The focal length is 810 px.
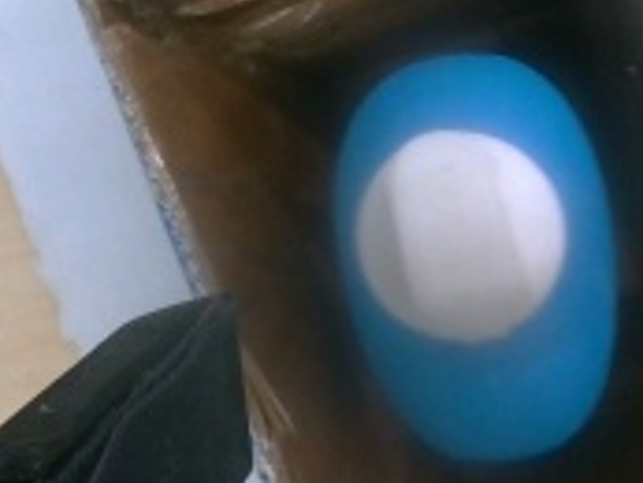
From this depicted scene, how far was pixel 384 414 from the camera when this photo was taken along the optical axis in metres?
0.23

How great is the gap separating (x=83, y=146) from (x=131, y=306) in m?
0.07

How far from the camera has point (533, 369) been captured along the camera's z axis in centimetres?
14.5

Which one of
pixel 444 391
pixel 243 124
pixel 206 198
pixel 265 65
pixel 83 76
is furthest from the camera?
pixel 83 76

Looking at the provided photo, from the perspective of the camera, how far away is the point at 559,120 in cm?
14.4

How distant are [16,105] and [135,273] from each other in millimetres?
83

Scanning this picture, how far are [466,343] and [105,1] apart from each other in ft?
0.32

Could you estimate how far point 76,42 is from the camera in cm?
35.5

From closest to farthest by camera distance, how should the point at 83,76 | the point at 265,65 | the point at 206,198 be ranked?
the point at 206,198
the point at 265,65
the point at 83,76

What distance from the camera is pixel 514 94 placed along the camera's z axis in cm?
14.3

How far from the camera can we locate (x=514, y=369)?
0.14 meters

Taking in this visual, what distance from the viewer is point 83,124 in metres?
0.36

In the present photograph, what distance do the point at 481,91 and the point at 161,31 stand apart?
76 millimetres

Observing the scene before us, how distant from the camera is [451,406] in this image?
0.501 feet

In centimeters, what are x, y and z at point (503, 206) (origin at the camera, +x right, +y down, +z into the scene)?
(2.7, -0.5, 11.8)

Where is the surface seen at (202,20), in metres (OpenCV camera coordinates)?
(-0.026, -0.050, 0.197)

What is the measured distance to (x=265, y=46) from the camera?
0.755 ft

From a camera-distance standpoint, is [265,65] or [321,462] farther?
[265,65]

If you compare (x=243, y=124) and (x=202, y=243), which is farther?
(x=243, y=124)

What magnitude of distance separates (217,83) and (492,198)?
0.10 meters

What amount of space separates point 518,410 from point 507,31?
17.2cm

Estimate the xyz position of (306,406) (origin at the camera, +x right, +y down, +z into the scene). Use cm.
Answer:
(-0.3, 3.8, 18.6)

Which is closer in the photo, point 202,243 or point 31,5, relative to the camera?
point 202,243
